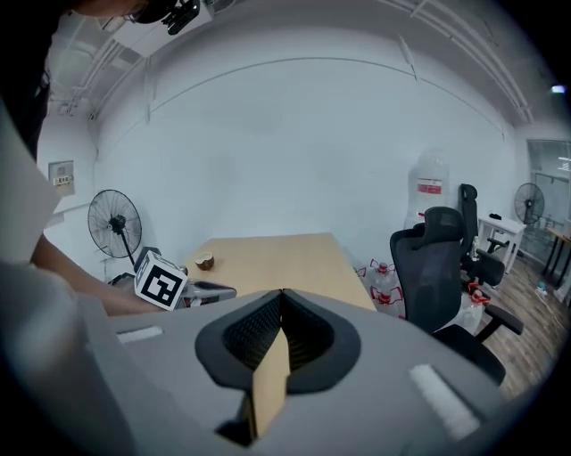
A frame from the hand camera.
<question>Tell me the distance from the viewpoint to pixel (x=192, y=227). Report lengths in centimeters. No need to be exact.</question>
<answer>Approximately 110 cm</answer>
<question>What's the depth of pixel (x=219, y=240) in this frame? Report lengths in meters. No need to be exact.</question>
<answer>Approximately 1.06 m</answer>
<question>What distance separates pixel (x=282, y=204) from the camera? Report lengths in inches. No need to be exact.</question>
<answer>Approximately 38 in</answer>
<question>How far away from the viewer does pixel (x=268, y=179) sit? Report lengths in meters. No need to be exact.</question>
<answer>Approximately 0.93 m</answer>
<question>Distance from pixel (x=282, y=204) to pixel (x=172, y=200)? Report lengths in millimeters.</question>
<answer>Approximately 1028 mm</answer>
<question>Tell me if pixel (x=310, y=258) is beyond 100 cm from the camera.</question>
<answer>Nope</answer>
